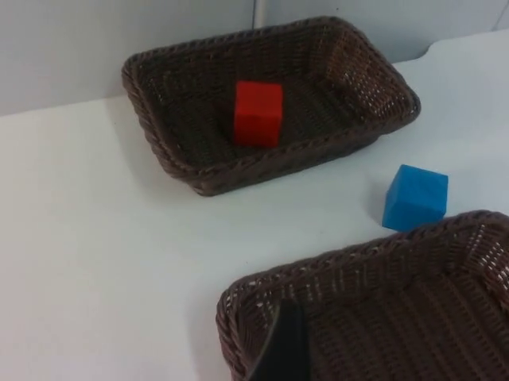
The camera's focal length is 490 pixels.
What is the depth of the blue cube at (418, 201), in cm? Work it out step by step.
Physical size ≈ 6.3 cm
Edges: (386, 194), (445, 208)
Size in the image = √((445 − 386)² + (208 − 194)²) = 61 px
Distance from the camera = focal length × physical size / size in the image = 490 × 6.3 / 61 = 50.6 cm
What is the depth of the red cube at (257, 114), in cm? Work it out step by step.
Physical size ≈ 6.7 cm
Edges: (256, 145), (260, 83)
Size in the image = √((260 − 256)² + (145 − 83)²) = 62 px
Distance from the camera = focal length × physical size / size in the image = 490 × 6.7 / 62 = 53.0 cm
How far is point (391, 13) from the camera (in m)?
0.65
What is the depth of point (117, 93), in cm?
58.8
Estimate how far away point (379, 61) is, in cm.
57.2
